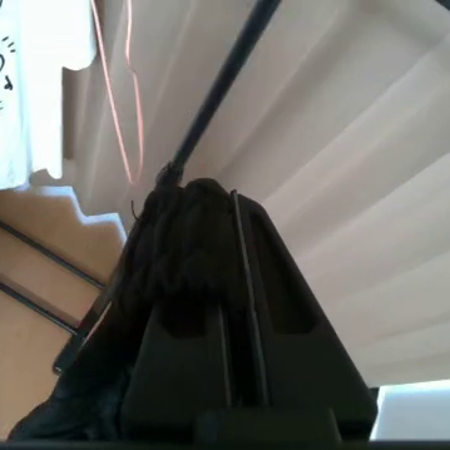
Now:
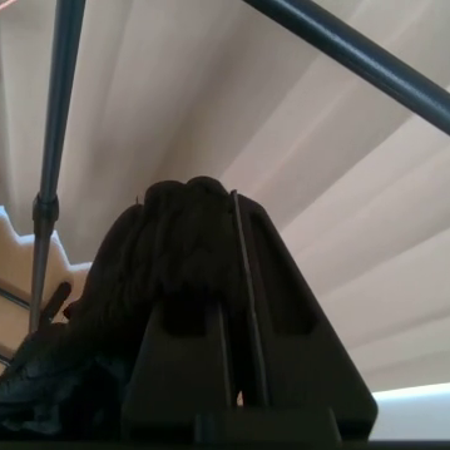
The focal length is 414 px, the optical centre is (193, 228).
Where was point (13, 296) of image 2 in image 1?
[79, 271]
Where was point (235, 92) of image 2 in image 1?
[333, 78]
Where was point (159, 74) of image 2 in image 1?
[262, 61]
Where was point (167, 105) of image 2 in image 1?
[263, 90]
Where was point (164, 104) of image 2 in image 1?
[261, 89]
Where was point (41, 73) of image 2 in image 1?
[146, 58]
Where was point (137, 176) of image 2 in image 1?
[218, 157]
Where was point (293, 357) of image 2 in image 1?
on the gripper
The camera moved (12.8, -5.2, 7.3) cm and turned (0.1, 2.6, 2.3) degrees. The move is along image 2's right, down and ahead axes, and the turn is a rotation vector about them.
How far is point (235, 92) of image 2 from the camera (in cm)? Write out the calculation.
In image 1: (333, 78)
Lens distortion: small
With the camera's turn undone = (333, 78) rotated by (-0.1, -2.6, -2.3) degrees = (306, 76)
Disparity in x = 306 - 235 = 71 px
Pixels from centre = 306 - 193 = 113 px
Depth = (focal length · move right - pixels from centre · move ahead) / disparity = (414 · 12.8 - 113 · 7.3) / 71 = (5299.2 - 824.9) / 71 = 4474.3 / 71 = 63.0 cm
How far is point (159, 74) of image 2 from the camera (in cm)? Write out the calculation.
In image 1: (262, 61)
Lens distortion: small
With the camera's turn undone = (262, 61) rotated by (-0.1, -2.6, -2.3) degrees = (236, 61)
Disparity in x = 236 - 159 = 77 px
Pixels from centre = 236 - 193 = 43 px
Depth = (focal length · move right - pixels from centre · move ahead) / disparity = (414 · 12.8 - 43 · 7.3) / 77 = (5299.2 - 313.9) / 77 = 4985.3 / 77 = 64.7 cm
